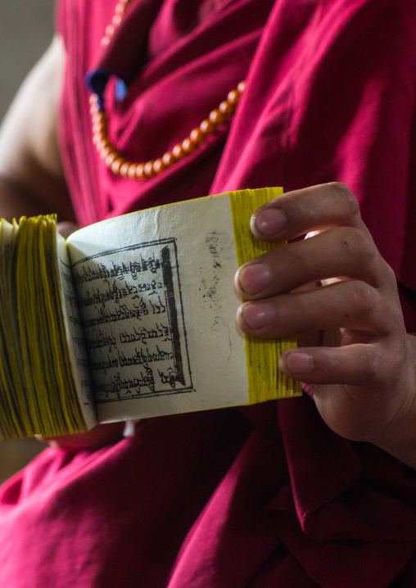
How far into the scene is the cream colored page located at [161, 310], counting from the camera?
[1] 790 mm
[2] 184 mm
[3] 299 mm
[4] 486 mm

[3] 299 mm

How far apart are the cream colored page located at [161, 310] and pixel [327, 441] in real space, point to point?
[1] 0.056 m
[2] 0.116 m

[2] 0.116 m

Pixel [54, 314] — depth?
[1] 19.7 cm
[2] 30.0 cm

[2] 30.0 cm

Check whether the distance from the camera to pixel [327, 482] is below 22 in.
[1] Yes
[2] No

[1] Yes

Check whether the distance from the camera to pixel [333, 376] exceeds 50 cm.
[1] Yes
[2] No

[2] No

